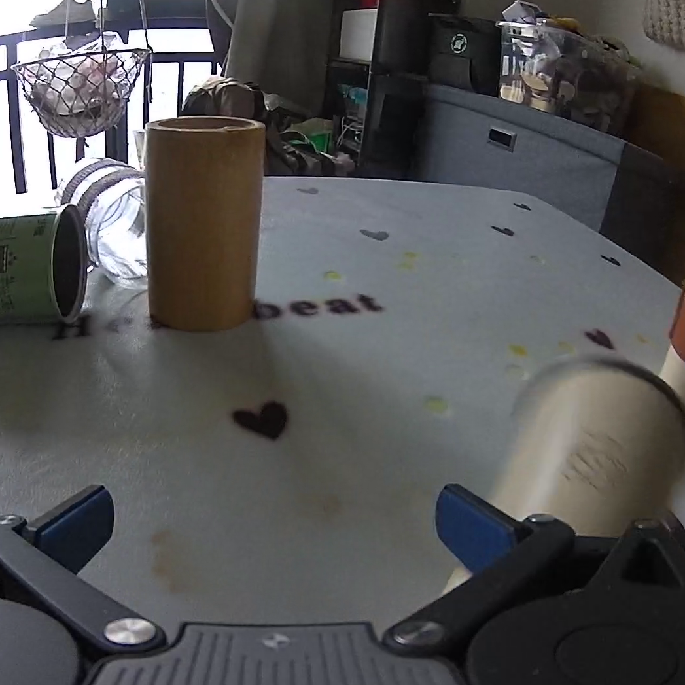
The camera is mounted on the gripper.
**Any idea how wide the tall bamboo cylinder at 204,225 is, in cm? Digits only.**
6.5

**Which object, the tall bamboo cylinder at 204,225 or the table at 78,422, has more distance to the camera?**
tall bamboo cylinder

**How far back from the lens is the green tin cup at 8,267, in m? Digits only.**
0.237

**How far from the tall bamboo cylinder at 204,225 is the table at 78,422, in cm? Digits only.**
12.2

